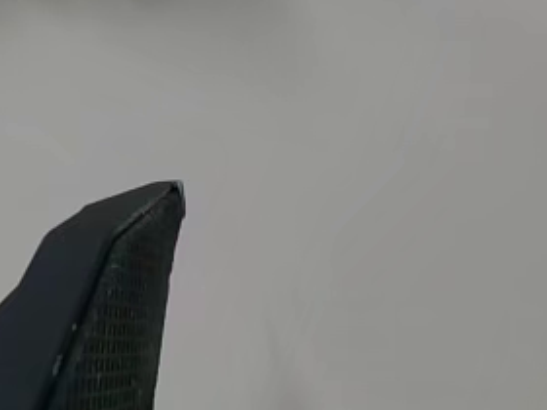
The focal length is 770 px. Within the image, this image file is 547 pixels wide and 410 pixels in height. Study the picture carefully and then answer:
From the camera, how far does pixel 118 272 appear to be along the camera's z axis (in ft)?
0.256

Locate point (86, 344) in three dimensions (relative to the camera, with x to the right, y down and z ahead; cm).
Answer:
(-1.6, 1.2, 6.9)

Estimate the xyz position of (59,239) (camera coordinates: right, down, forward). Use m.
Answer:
(-0.022, 0.003, 0.081)

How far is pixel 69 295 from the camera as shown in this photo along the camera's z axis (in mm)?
71

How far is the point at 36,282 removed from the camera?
0.242 ft

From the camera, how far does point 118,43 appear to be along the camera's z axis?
24.7 centimetres

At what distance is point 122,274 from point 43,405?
0.062 ft

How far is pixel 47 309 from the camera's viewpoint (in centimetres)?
7.0

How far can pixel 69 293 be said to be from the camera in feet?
0.234

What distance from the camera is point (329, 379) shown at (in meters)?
0.173

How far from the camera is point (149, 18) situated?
0.832ft

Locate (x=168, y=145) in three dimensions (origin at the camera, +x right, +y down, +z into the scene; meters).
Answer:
(-0.029, -0.017, 0.220)

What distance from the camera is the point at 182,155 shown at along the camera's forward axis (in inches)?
8.53
